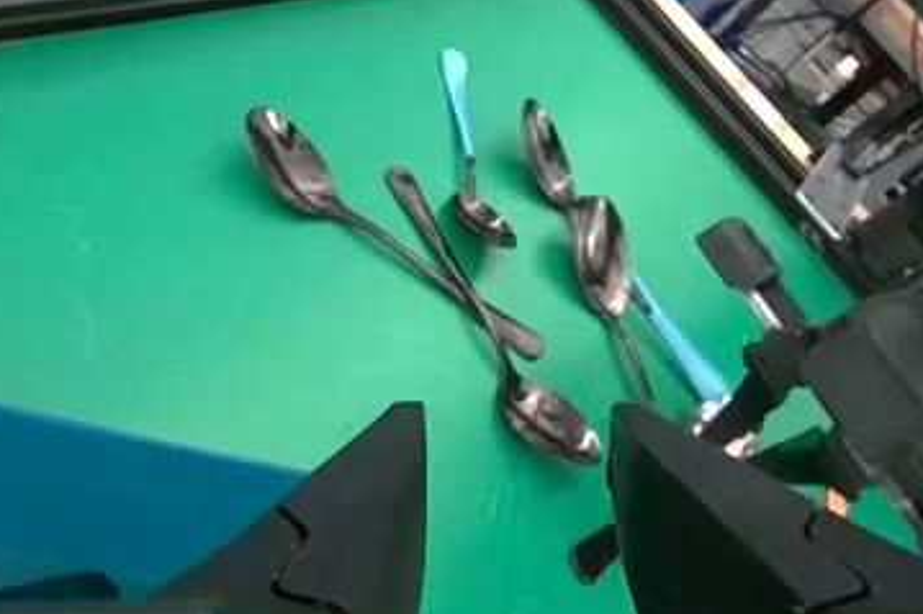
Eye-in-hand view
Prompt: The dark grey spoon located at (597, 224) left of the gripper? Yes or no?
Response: no

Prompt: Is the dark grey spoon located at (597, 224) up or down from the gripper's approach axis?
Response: down

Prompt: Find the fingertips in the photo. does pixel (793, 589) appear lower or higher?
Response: lower

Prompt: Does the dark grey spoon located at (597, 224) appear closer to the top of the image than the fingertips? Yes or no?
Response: yes

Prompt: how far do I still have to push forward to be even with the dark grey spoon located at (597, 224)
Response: 34.2 cm

